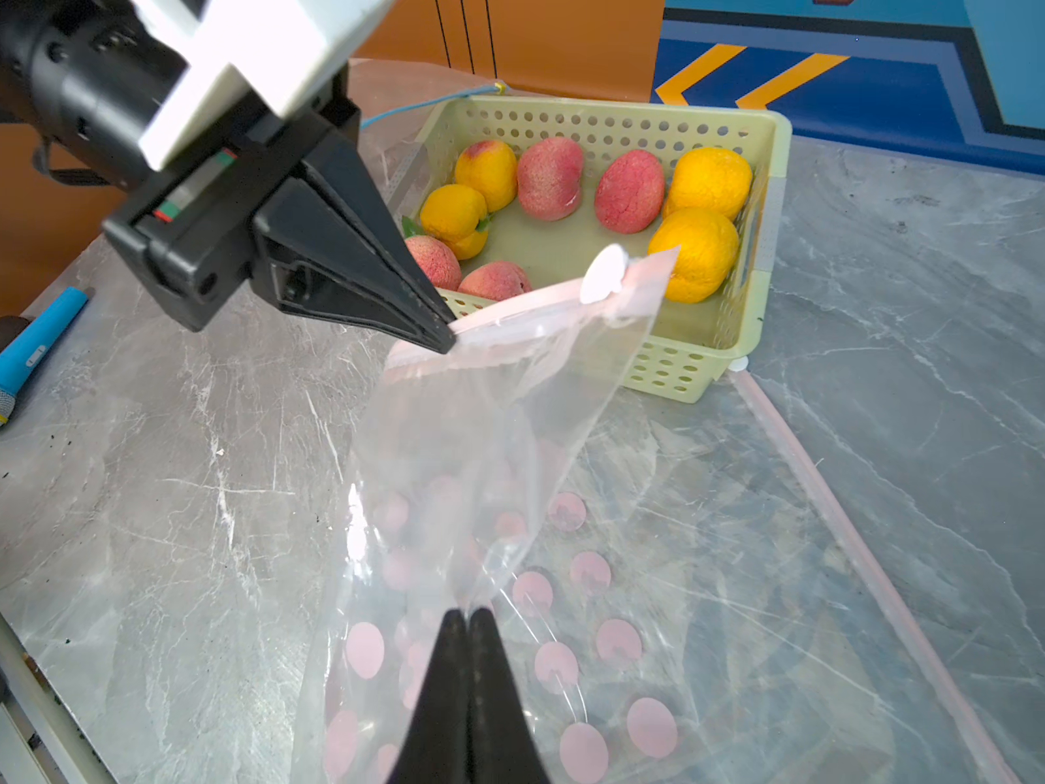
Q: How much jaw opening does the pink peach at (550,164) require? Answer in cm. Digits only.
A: 5.5
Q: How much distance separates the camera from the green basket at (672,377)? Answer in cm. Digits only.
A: 30.3
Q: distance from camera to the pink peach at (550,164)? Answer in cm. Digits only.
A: 38.1
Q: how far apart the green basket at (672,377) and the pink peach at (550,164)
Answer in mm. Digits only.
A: 201
